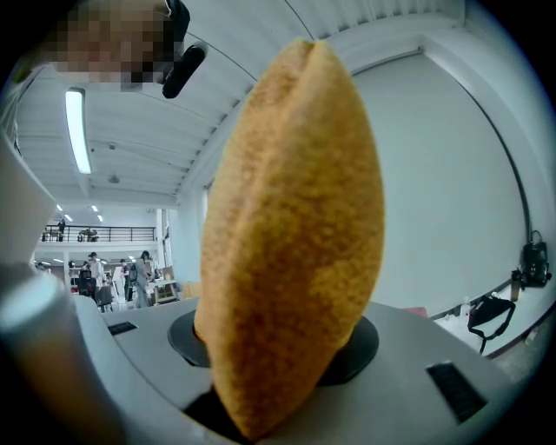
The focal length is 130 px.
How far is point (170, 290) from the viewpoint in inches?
81.61

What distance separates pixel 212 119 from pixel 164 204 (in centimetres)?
186.5

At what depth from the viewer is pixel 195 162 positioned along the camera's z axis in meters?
1.699

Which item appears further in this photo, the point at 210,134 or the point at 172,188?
the point at 172,188

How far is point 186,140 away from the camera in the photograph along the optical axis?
140.0 cm

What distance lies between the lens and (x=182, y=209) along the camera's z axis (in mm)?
2176

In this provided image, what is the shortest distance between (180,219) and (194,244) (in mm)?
864

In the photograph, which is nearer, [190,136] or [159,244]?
[190,136]

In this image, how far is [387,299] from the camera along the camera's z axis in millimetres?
645

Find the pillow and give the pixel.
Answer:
[291, 227]

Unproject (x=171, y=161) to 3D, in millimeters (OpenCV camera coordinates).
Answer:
(-1634, -957, 1602)

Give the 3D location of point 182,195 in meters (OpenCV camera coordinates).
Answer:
(-1.792, -0.530, 2.163)

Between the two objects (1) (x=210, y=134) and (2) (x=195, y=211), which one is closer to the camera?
(1) (x=210, y=134)

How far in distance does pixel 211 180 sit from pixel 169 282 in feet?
7.324

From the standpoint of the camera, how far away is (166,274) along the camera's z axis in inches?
92.51

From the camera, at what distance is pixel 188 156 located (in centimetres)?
163.9

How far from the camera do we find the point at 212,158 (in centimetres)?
156.3

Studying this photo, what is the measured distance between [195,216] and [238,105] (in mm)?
1617
